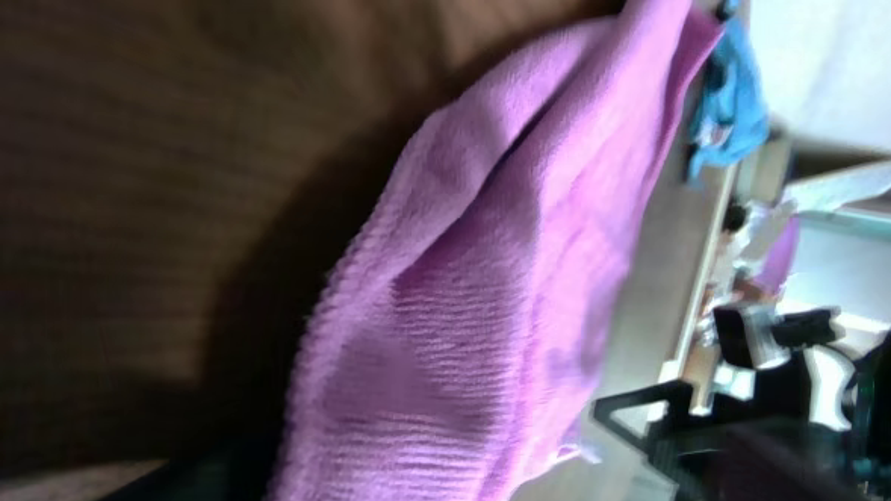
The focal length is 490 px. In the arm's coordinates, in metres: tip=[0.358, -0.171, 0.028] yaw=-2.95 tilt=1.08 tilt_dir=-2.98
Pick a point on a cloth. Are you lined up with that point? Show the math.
Cloth: pixel (445, 371)
Spot straight below the gripper: (440, 429)
Gap right in the image ≈ 0.010 m
Gap up in the image ≈ 0.006 m
Image right, in the arm's axes = (cos(yaw), sin(yaw)) = (cos(-2.95), sin(-2.95)) = (-0.982, -0.190)
Image up, in the arm's axes = (-sin(yaw), cos(yaw)) = (0.190, -0.982)
Move = gap right × image right + gap up × image up = 0.010 × (-0.982, -0.190) + 0.006 × (0.190, -0.982) = (-0.009, -0.008) m
Goal = tip + move = (0.358, -0.171) + (-0.009, -0.008) = (0.349, -0.179) m
Distance to move = √((-0.009)² + (-0.008)²) = 0.012 m
Lined up (within 0.02 m)? 0.012 < 0.02, so yes
